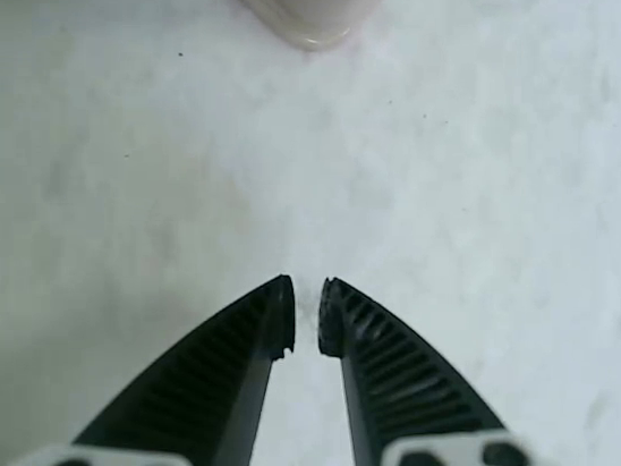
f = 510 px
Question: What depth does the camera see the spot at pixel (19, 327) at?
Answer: 5.4 inches

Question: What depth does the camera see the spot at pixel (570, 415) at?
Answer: 7.3 inches

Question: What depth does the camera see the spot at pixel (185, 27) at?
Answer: 6.3 inches

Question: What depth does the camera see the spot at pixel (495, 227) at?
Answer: 7.3 inches

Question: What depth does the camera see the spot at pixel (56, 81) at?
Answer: 5.8 inches

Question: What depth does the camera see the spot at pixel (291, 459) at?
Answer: 6.0 inches

